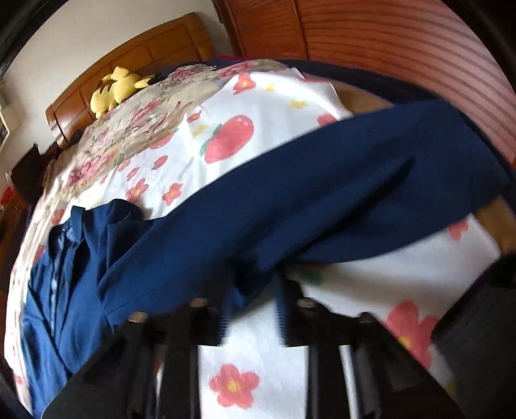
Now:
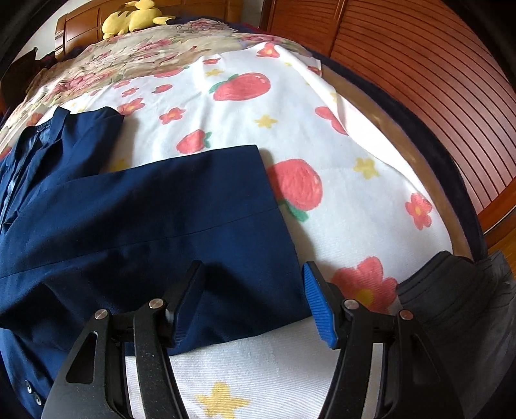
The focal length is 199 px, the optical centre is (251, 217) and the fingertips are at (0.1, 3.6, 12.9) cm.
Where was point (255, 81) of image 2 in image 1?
[238, 127]
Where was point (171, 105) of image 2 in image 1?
[170, 181]
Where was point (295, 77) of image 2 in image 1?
[275, 104]
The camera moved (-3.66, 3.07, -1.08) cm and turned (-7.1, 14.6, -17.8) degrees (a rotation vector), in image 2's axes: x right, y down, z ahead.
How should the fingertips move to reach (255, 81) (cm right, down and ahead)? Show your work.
Same point in image 1: (238, 127)
Lens distortion: large, but it has little effect on this depth
Corrected for the turn = (238, 127) rotated by (7.1, -14.6, 17.8) degrees = (219, 84)
Shift in x = 219 - 255 = -36 px
Pixels from centre = 219 - 251 = -32 px
Depth = (focal length * move right - pixels from centre * move ahead) / shift = (199 * (-3.66) - (-32) * (-1.08)) / (-36) = (-728.34 - 34.56) / (-36) = -762.9 / (-36) = 21.2 cm
Right of the camera: about 0.5 cm
Down from the camera: about -17.3 cm
From the fingertips = (right, down, depth) - fingertips = (0.5, -17.3, 21.2) - (0.1, 3.6, 12.9) = (0.4, -20.9, 8.3) cm
Is that point where the fingertips would close? no
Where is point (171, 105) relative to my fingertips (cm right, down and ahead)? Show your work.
Same point in image 1: (170, 181)
Lens distortion: too large to triangulate
Depth: about 22.0 cm
Right of the camera: about -10.8 cm
Down from the camera: about -14.9 cm
From the fingertips = (right, down, depth) - fingertips = (-10.8, -14.9, 22.0) - (0.1, 3.6, 12.9) = (-10.9, -18.5, 9.1) cm
Is that point where the fingertips would close? no
